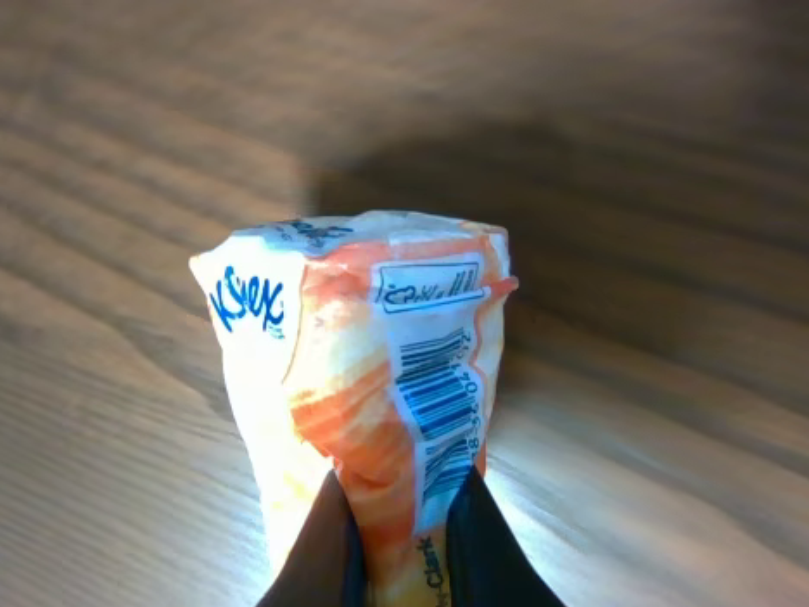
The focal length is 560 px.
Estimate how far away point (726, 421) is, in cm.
11.4
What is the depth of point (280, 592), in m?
0.058
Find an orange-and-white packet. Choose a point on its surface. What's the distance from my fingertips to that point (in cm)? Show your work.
Where the fingertips would meet: at (388, 515), depth ≈ 9.5 cm
Orange-and-white packet: at (356, 300), depth ≈ 7.8 cm
Ahead = object depth - fingertip depth = 7.8 - 9.5 = -1.7 cm
Right of the fingertips ≈ -0.4 cm
Down from the fingertips ≈ -3.6 cm
Distance = sqrt(ahead^2 + right^2 + down^2) = sqrt((-1.7)^2 + (-0.4)^2 + (-3.6)^2) = 4.0 cm
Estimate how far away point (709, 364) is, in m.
0.114
